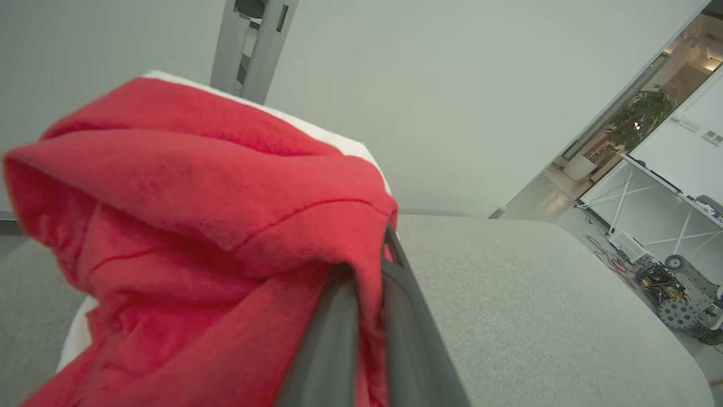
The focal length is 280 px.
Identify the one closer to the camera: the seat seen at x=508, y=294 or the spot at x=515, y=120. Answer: The seat seen at x=508, y=294.
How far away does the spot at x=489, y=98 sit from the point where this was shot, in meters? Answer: 0.647 meters.
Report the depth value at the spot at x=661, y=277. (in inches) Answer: 81.2 inches.
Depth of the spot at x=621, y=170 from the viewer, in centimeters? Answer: 288.0 centimeters.
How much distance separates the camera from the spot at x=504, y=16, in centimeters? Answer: 50.7 centimeters.
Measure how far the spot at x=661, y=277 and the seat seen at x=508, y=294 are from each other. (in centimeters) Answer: 281.0 centimeters.
